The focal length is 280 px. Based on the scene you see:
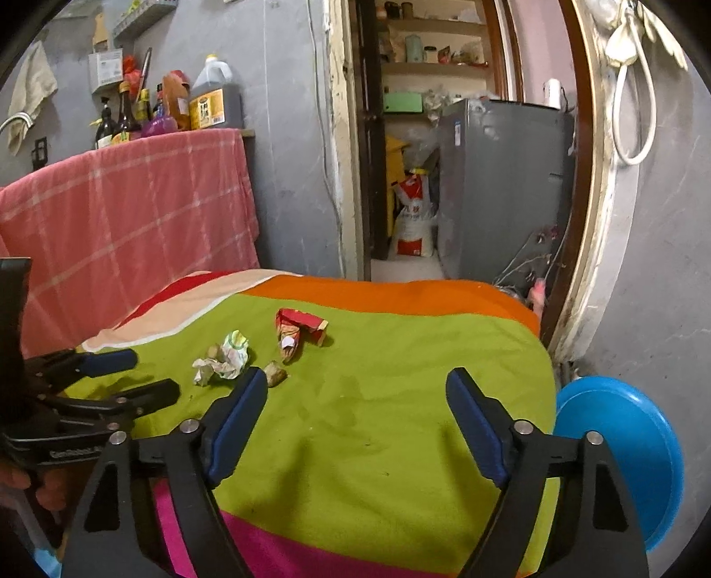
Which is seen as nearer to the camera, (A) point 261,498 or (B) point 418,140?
(A) point 261,498

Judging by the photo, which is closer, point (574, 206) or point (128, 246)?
point (128, 246)

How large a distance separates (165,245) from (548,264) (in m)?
1.16

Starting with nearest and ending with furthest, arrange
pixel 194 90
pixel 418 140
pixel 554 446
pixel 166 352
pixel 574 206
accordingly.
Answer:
pixel 554 446
pixel 166 352
pixel 194 90
pixel 574 206
pixel 418 140

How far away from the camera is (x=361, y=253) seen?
0.77 meters

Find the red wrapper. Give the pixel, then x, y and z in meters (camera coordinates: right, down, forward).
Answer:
(296, 332), at (-0.050, 0.036, 0.226)

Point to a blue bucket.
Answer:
[624, 450]

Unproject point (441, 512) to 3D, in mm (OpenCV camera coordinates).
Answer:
(41, 106, 94)

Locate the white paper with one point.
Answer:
(227, 358)

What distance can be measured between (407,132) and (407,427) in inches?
63.83

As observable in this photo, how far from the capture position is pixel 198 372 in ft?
0.64

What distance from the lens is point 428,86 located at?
1.42 metres

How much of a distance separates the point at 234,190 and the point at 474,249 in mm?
862

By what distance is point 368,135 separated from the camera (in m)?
1.24

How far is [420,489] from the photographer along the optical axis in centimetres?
10.8

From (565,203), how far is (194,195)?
1208 millimetres

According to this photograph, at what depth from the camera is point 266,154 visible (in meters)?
0.61

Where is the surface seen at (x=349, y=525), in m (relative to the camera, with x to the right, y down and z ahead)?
(-0.003, 0.112, 0.094)

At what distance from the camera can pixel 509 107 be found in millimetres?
706

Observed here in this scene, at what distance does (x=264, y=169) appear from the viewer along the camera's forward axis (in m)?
0.63

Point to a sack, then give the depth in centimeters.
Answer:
[412, 218], 149.0 centimeters
